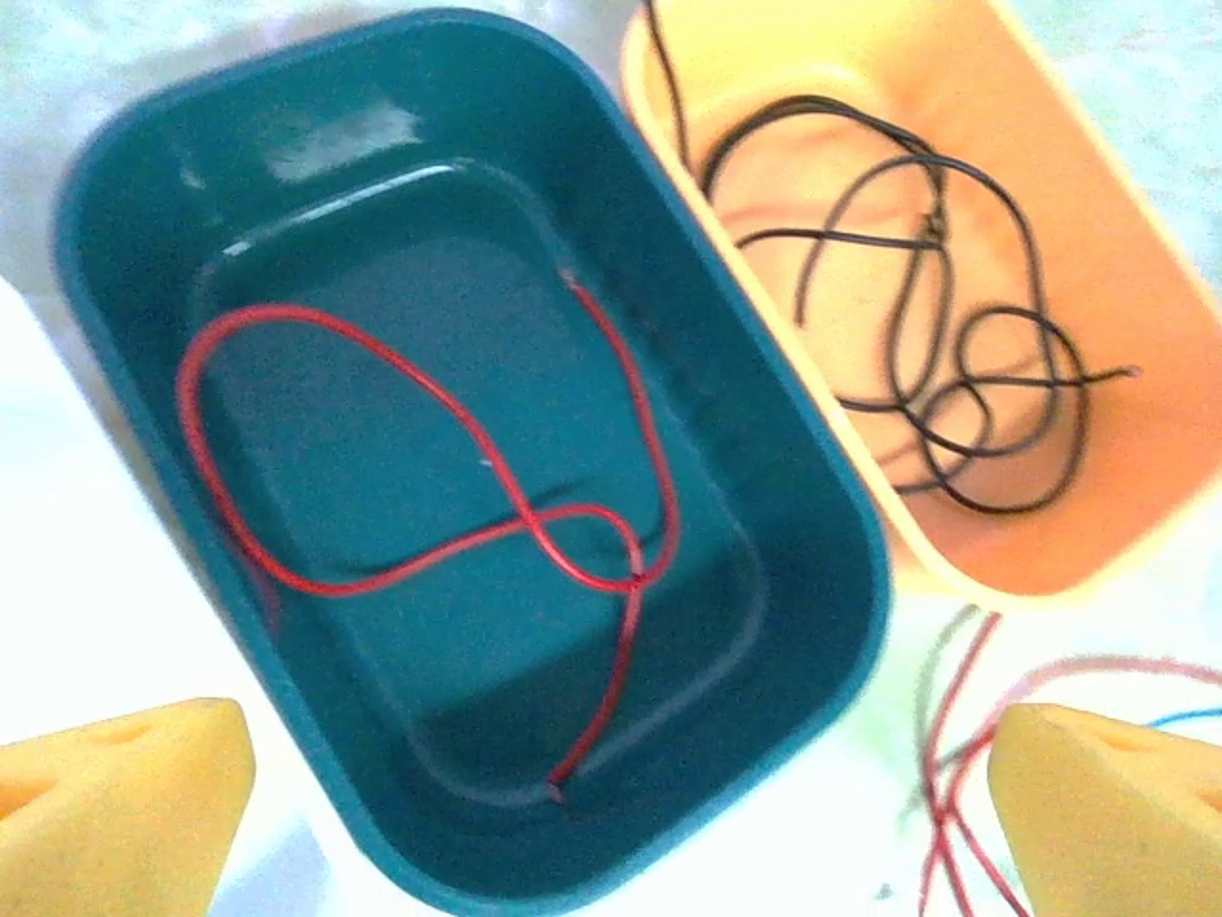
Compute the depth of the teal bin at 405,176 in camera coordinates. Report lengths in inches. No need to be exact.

11 in

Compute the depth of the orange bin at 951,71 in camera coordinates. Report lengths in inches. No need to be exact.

12 in

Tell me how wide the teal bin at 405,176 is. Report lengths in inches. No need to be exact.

6 in

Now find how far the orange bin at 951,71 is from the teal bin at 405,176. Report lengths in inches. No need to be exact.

9 in

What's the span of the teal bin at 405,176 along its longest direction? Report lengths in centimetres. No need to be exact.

24 cm

